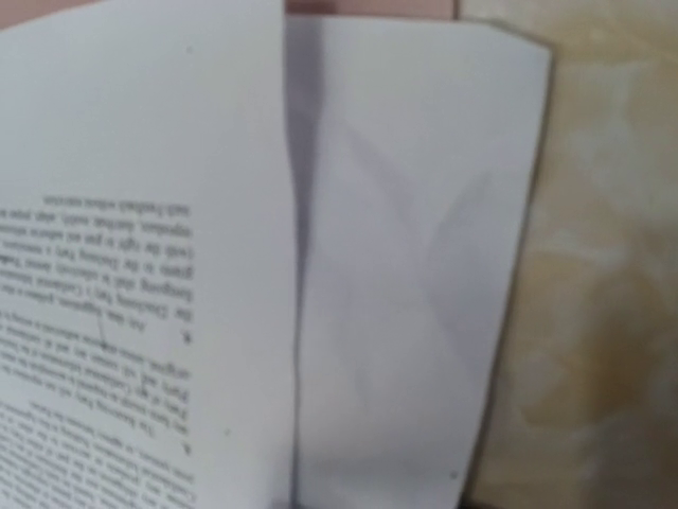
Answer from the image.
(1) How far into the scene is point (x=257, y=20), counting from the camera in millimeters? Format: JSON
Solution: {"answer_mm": 96}
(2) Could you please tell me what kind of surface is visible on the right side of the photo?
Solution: A beige, marble-patterned surface
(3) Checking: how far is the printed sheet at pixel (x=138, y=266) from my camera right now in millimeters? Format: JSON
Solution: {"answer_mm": 116}
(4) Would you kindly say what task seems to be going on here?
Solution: Sheets of paper seem to be being handled or sorted, though the photo doesn't show exactly how.
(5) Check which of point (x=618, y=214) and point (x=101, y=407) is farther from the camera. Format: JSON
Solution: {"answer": "point (x=101, y=407)"}
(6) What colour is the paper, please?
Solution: White
